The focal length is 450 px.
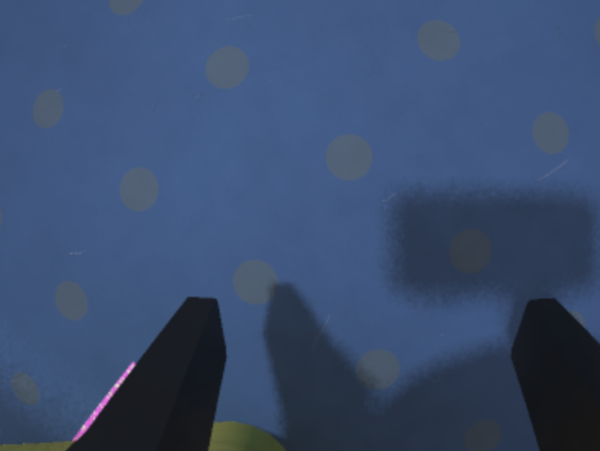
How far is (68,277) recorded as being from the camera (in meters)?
0.13

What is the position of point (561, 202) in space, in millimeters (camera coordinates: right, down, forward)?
(79, -6, 121)

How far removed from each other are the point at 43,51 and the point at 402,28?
0.389ft

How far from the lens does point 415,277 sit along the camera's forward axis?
0.412 feet

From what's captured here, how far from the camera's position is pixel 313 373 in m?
0.13

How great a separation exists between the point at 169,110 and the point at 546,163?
4.51 inches

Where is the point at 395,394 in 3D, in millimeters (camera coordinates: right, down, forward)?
(28, 52, 128)

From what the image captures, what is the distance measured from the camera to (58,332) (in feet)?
0.44

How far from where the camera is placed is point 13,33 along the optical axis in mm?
129

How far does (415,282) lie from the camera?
0.13 meters

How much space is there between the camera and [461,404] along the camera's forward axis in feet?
0.42

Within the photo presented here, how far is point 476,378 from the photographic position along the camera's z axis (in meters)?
0.13

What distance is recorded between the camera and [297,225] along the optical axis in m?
0.13

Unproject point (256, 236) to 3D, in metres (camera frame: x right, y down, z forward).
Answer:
(-0.012, 0.003, 0.128)
